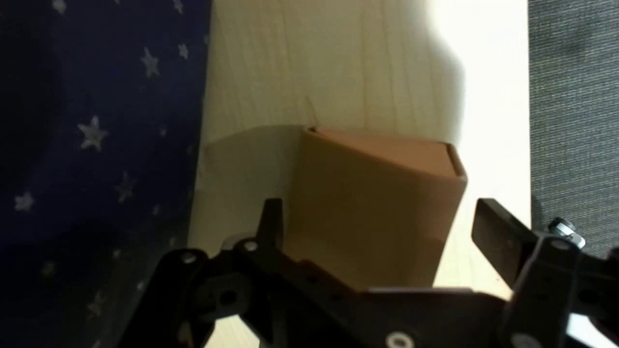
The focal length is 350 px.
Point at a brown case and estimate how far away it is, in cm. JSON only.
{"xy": [379, 184], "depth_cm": 13.3}
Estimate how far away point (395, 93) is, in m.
0.164
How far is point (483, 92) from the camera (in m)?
0.167
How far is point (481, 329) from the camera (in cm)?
8.3
